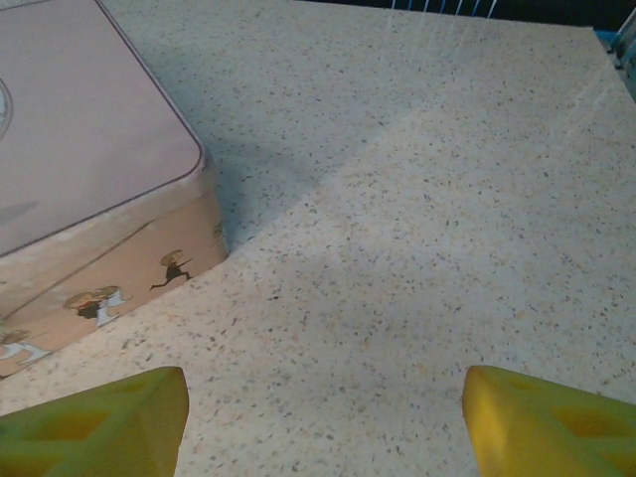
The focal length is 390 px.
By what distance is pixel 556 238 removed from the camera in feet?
0.90

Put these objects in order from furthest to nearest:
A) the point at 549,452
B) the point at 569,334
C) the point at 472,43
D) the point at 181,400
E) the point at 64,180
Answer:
the point at 472,43 > the point at 569,334 > the point at 64,180 > the point at 181,400 > the point at 549,452

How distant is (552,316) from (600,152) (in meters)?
0.17

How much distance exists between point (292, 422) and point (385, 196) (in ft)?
0.54

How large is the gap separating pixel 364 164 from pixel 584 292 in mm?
173

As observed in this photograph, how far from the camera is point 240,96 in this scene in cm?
32.8

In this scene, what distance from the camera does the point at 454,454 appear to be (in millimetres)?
197

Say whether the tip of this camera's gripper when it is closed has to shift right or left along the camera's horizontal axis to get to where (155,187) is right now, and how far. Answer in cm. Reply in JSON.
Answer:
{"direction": "left", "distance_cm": 7.2}

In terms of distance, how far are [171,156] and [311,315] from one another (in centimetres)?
11.7

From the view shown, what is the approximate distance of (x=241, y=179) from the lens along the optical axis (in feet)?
0.93

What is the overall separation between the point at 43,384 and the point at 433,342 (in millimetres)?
214

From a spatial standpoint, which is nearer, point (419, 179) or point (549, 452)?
point (549, 452)

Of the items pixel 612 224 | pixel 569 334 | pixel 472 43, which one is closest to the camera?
pixel 569 334

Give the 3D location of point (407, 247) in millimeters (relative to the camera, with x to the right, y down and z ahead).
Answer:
(59, 4, 261)

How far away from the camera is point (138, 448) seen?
0.235 feet

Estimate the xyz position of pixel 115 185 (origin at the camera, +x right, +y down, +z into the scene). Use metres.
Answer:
(-0.088, -0.025, 0.166)

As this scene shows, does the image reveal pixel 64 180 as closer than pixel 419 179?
Yes

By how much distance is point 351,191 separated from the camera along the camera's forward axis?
28.3cm

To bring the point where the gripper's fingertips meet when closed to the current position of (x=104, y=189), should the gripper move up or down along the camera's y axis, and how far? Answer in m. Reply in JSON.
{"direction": "up", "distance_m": 0.057}

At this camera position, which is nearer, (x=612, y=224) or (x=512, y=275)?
(x=512, y=275)

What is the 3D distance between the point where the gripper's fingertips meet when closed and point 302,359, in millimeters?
129

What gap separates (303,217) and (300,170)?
0.04m

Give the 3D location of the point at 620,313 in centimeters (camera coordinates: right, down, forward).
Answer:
(19.2, 4.5, 24.6)

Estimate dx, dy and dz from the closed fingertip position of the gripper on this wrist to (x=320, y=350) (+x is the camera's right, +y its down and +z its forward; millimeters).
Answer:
(-1, 27, 128)

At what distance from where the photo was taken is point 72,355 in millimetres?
210

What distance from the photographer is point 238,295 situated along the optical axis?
0.770ft

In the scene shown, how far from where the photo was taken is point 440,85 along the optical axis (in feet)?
1.16
